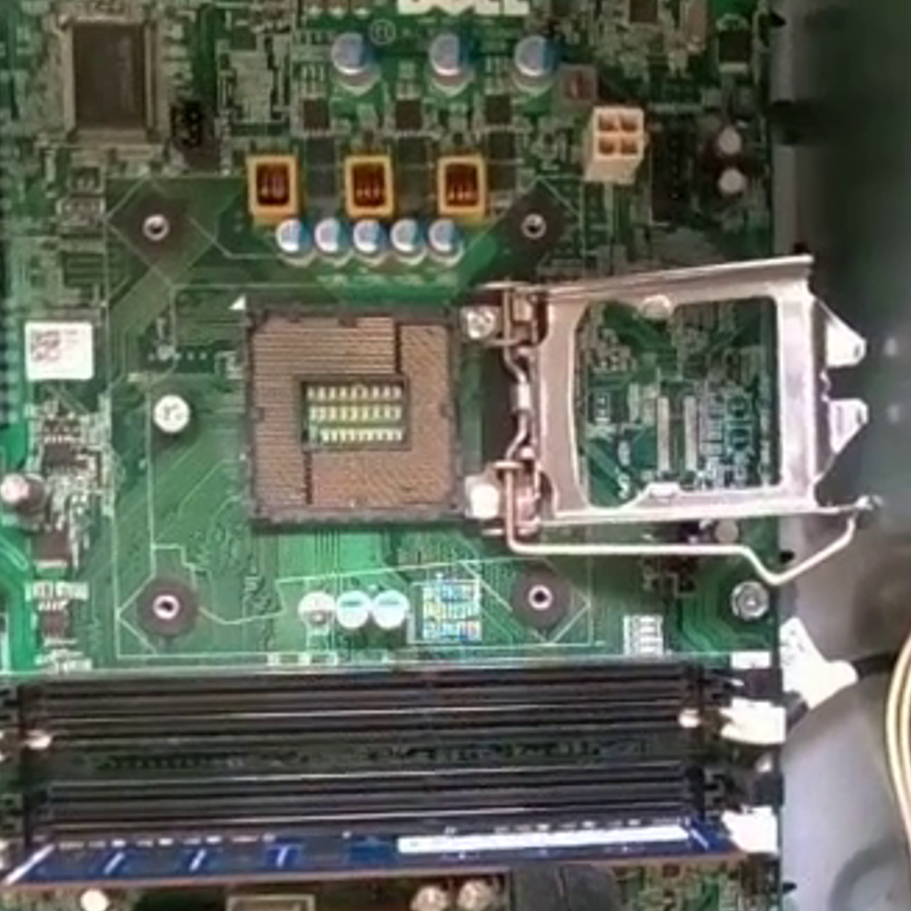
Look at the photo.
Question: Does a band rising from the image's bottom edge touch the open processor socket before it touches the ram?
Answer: no

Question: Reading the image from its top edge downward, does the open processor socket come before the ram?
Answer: yes

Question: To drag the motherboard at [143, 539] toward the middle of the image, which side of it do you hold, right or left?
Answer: right

